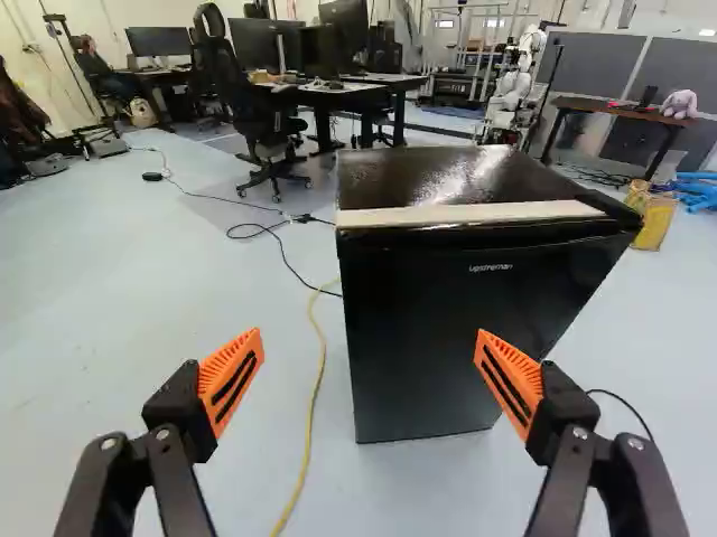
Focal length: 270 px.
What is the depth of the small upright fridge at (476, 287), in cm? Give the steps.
Actual span ~ 44.9 cm
Edge pixels: (344, 298), (605, 278)
Apparent span = sqrt((605 - 344)**2 + (298 - 278)**2) = 262 px
Depth = focal length * actual span / apparent span = 270 * 44.9 / 262 = 46.3 cm
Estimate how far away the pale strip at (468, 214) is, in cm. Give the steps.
Actual span ~ 41.0 cm
Edge pixels: (335, 219), (599, 210)
Apparent span = sqrt((599 - 335)**2 + (219 - 210)**2) = 264 px
Depth = focal length * actual span / apparent span = 270 * 41.0 / 264 = 41.9 cm
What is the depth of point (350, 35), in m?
2.15
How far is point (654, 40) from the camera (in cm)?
205.0
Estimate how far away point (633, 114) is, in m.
2.10
